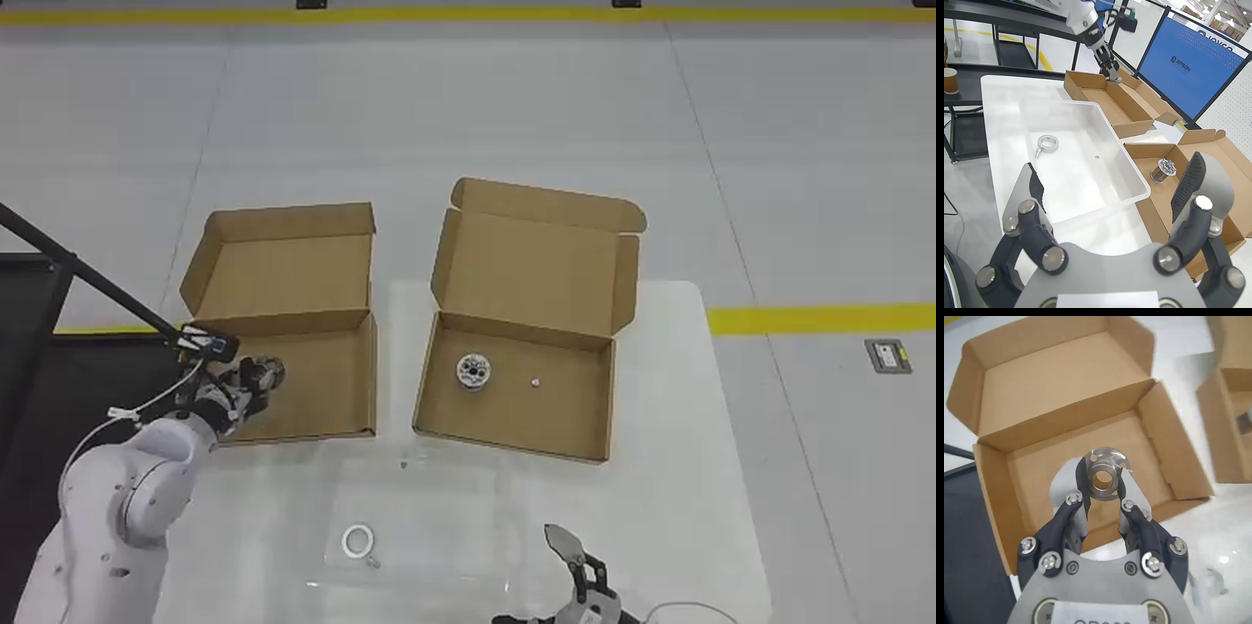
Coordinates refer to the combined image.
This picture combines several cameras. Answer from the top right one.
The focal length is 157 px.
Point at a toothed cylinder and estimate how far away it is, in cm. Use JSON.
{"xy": [1162, 169], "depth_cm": 41.9}
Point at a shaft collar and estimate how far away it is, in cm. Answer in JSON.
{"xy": [1047, 144], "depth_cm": 38.9}
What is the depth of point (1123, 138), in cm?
54.9
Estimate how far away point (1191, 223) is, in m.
0.070
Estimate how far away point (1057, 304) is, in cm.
4.6
